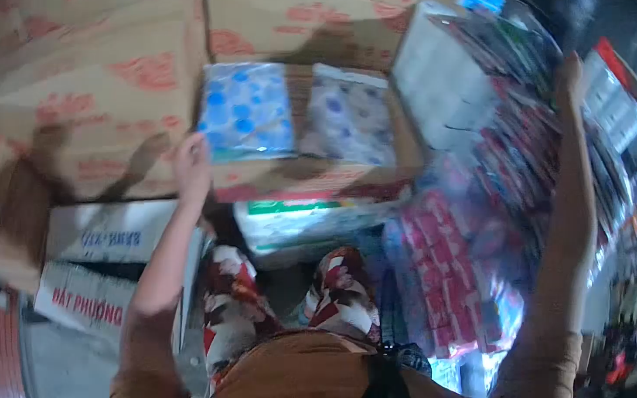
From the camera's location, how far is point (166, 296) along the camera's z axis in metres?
0.312

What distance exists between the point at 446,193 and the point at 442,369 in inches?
20.48

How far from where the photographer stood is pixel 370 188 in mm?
673

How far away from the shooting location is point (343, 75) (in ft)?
2.317

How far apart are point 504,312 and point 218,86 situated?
0.767 meters

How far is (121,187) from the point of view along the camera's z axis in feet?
1.908

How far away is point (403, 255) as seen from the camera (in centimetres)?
67.9

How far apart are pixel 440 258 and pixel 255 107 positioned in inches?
21.36

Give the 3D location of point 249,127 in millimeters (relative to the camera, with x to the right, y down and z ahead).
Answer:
(-142, -150, 532)

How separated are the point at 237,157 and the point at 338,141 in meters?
0.215

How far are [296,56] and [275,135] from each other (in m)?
0.324

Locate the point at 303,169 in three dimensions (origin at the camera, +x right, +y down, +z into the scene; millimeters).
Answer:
(-32, -61, 554)

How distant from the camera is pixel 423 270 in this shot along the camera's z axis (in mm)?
610

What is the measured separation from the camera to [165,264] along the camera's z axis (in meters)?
0.326

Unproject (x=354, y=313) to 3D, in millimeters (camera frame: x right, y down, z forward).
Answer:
(87, 259, 564)

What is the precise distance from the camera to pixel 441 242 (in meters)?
0.569

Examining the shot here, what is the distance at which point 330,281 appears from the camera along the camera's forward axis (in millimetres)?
666
